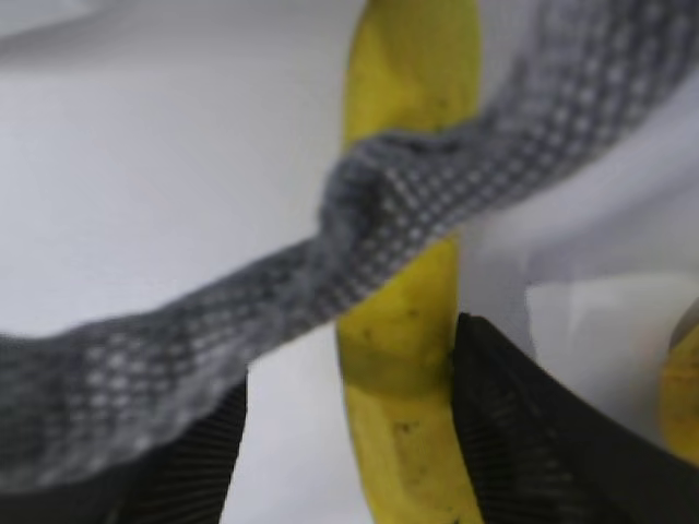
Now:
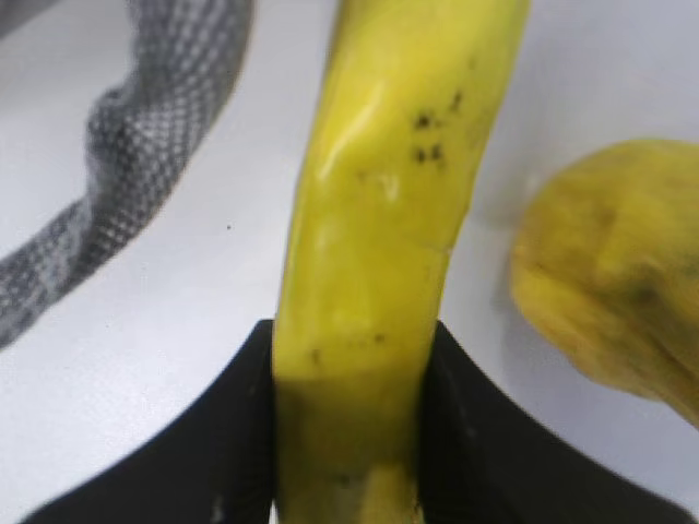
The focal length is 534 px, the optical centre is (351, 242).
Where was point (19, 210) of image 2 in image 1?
[122, 168]
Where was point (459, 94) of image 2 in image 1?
moved
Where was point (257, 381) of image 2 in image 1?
on the gripper
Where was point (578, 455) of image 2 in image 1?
on the gripper
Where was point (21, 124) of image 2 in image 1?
[150, 79]
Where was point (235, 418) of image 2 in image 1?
on the gripper
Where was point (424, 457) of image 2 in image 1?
on the gripper
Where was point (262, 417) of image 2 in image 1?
on the gripper
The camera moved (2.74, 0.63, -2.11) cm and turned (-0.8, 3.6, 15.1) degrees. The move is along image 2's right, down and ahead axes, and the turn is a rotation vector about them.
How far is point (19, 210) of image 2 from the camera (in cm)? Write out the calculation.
Same point in image 1: (122, 168)
Lens distortion: small
Without the rotation = (122, 168) rotated by (0.8, -3.6, -15.1) degrees = (68, 227)
Shift in x = 68 - 19 = 49 px
Pixels from centre = 68 - 351 = -283 px
Depth = (focal length * move right - pixels from centre * move ahead) / shift = (534 * 2.74 - (-283) * (-2.11)) / 49 = (1463.16 - 597.13) / 49 = 866.03 / 49 = 17.7 cm
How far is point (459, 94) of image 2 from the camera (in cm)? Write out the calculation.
Same point in image 1: it moved, so can't triangulate
Depth ~ 8.9 cm
